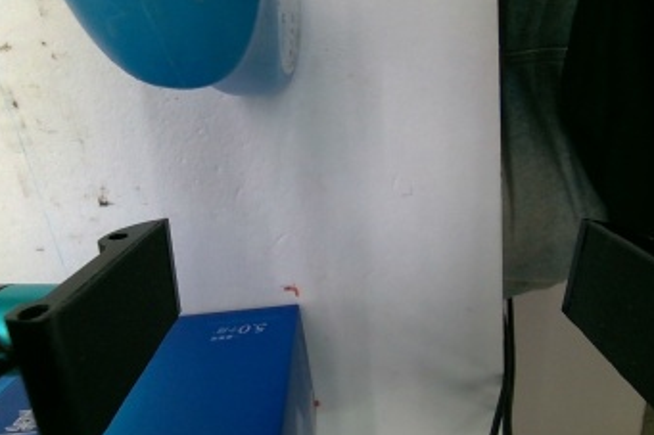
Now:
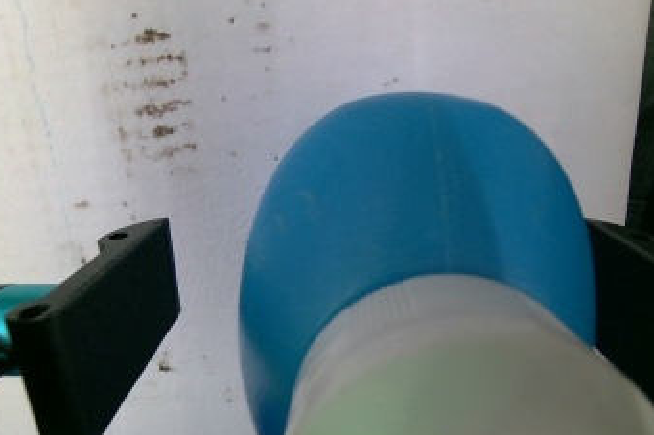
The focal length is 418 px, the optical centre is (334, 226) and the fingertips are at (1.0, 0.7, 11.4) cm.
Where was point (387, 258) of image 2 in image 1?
out of view
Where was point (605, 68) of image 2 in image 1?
out of view
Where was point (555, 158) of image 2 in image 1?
out of view
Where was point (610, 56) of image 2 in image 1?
out of view
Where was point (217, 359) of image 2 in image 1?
[149, 189]
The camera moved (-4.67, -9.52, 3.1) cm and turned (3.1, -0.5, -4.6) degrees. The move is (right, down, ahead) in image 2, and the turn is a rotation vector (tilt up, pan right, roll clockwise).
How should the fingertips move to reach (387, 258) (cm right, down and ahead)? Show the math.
Same point in image 1: out of view, so can't triangulate
Estimated depth ~ 8.1 cm
Right of the camera = (x - centre x) * depth / focal length = (387 - 334) * 8.1 / 418 = 1.0 cm
Down from the camera = (y - centre y) * depth / focal length = (258 - 226) * 8.1 / 418 = 0.6 cm
From the fingertips = (right, down, depth) - fingertips = (1.0, 0.6, 8.1) - (1.0, 0.7, 11.4) = (0.0, -0.1, -3.3) cm
Is that point where the fingertips would close? maybe
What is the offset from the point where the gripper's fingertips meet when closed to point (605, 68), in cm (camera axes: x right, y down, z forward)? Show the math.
Same point in image 1: out of view, so can't triangulate
Estimated depth ~ 20.2 cm
Right of the camera ~ 13.3 cm
Down from the camera ~ -7.8 cm
From the fingertips = (right, down, depth) - fingertips = (13.3, -7.8, 20.2) - (1.0, 0.7, 11.4) = (12.3, -8.5, 8.8) cm
Is that point where the fingertips would close? no
